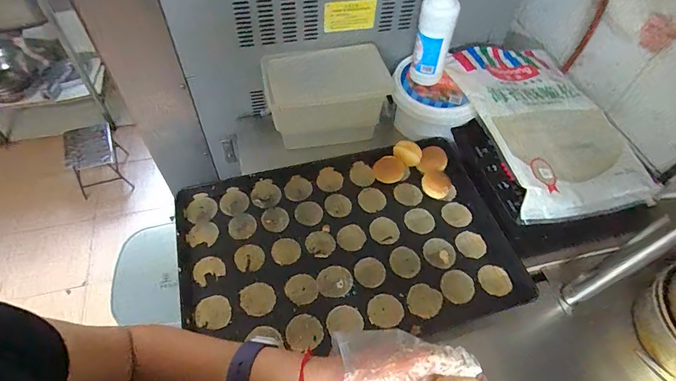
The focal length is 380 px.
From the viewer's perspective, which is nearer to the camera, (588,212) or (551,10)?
(588,212)

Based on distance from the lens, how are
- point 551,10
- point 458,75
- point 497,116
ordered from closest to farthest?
point 497,116 < point 458,75 < point 551,10

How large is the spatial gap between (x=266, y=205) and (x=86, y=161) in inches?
49.07

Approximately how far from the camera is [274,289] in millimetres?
678

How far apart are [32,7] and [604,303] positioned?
2073 mm

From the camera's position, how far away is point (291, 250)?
2.377ft

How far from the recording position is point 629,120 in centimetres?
83.5

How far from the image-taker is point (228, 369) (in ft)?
1.109

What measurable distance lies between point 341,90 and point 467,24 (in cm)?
43.8

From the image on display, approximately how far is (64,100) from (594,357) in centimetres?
212.2

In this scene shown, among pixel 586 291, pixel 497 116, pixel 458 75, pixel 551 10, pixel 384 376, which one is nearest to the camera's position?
pixel 384 376

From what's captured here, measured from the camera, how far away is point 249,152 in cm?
100.3

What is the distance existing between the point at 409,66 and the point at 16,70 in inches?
69.09

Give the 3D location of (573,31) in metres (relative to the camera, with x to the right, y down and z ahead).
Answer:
(0.609, -0.411, 0.991)

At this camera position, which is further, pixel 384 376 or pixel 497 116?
pixel 497 116

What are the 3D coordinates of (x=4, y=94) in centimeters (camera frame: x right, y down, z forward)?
(-147.3, -42.6, 169.2)

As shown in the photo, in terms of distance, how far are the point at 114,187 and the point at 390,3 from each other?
143.1 cm

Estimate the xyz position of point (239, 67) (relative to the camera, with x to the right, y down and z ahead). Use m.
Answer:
(-0.231, -0.288, 0.895)

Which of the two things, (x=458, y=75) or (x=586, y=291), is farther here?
(x=458, y=75)

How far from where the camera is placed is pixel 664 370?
0.662 metres

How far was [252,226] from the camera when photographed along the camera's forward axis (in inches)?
29.44

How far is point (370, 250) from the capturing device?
28.81 inches

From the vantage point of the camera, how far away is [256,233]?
73.9 centimetres
